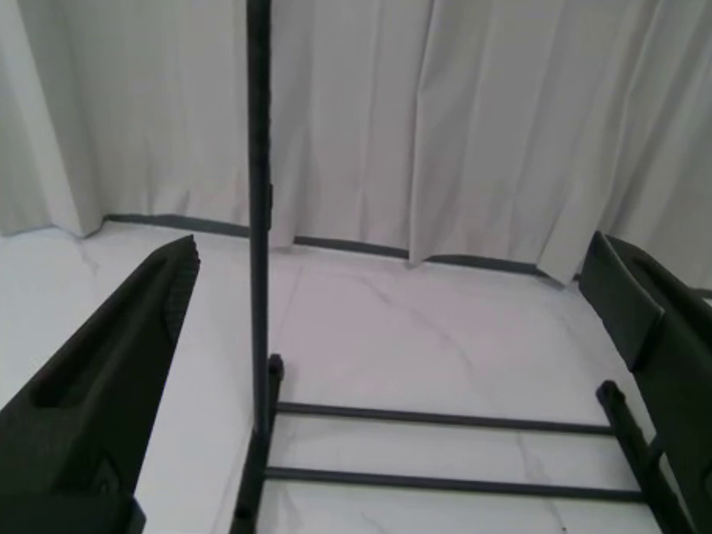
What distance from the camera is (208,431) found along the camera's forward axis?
36.48 inches

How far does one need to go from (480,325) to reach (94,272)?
0.98 meters

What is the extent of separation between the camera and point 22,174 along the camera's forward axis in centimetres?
130.9

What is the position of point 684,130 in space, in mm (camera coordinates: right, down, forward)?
(746, -310, 1145)

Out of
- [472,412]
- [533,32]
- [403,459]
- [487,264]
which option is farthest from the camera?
[487,264]

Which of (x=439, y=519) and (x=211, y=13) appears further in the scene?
(x=211, y=13)

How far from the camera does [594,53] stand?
1.17 m

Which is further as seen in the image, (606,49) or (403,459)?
(606,49)

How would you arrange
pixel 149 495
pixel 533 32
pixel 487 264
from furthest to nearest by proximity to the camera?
pixel 487 264
pixel 533 32
pixel 149 495

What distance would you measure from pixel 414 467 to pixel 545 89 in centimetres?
93.0

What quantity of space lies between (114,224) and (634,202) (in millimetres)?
1417

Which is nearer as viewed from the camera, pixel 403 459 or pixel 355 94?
pixel 403 459

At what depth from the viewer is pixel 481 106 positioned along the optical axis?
1.27 meters

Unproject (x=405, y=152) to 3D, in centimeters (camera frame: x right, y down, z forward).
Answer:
(12.9, -30.1, 133.4)

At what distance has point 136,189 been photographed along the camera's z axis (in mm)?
1434

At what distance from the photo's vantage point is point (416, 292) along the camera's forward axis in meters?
1.35

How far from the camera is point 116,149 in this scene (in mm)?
1367

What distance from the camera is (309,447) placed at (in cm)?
92.2

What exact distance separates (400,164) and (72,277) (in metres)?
0.88

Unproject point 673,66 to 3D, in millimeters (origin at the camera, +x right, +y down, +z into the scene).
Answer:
(713, -450, 1131)

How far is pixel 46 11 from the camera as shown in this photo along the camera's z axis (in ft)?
3.76

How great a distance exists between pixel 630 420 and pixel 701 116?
2.286ft

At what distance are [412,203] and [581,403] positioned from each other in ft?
2.05
